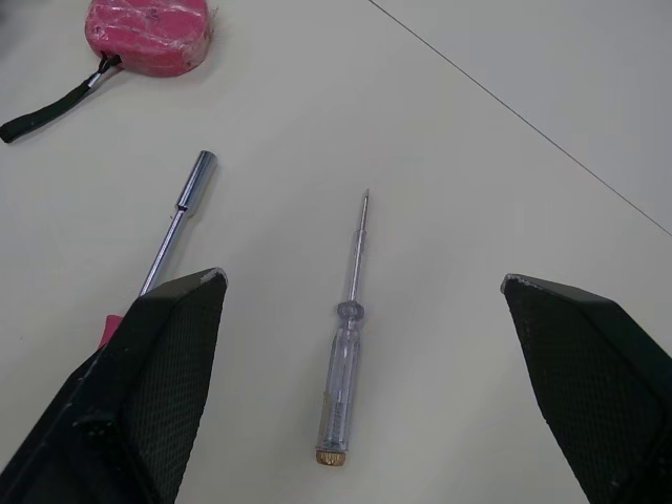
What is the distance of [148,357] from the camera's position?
0.060 metres

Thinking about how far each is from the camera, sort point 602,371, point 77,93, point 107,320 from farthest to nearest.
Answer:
point 77,93 > point 107,320 > point 602,371

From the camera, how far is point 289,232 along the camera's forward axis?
19.8cm

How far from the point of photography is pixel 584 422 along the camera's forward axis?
7.1 cm

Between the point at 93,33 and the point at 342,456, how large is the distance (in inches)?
8.99

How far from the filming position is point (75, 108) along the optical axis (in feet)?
0.649

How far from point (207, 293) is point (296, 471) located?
111mm

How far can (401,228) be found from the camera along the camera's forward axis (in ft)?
0.685

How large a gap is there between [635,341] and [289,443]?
0.453 feet

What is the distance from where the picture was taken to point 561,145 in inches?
9.75

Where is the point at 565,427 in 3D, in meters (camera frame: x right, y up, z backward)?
(0.043, -0.033, -0.076)

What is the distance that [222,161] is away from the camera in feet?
0.666

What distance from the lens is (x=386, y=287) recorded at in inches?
7.78

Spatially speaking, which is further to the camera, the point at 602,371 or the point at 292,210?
the point at 292,210

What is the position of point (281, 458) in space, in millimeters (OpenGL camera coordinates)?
(-22, -83, -165)

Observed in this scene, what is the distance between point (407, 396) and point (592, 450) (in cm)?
11.7

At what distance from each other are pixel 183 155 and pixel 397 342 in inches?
5.31

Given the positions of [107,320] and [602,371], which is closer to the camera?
[602,371]

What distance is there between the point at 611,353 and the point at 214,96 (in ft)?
0.680

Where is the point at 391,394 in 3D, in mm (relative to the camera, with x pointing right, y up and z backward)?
(24, -63, -181)

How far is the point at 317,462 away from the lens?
16.7cm

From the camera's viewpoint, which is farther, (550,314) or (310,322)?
(310,322)

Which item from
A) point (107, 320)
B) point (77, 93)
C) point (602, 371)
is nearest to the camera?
point (602, 371)
